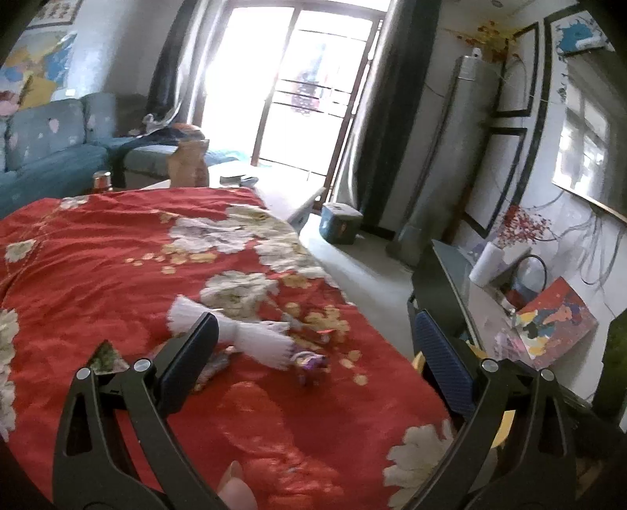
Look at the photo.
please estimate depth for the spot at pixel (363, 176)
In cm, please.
181.3 centimetres

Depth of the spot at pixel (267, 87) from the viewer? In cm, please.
192.5 centimetres

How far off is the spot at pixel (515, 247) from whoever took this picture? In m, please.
0.887 metres

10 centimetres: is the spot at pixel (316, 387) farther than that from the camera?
Yes

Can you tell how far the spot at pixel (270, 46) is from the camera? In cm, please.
174.6 centimetres

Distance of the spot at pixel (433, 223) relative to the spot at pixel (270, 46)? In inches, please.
89.0 inches

